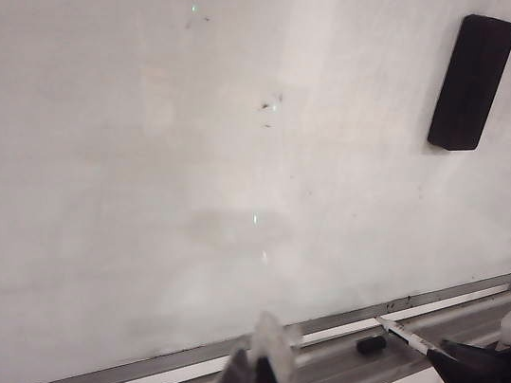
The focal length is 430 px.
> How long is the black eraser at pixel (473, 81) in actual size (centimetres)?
Approximately 12.3 centimetres.
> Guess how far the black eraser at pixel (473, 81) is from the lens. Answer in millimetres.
The camera is 405 millimetres from the black eraser at pixel (473, 81).
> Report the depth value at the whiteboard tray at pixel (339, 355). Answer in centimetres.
I'd estimate 47.9 centimetres.
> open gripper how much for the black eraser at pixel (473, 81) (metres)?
I'd say 0.055 metres.
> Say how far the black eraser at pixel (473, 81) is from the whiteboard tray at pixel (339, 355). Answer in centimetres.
About 31.7 centimetres.
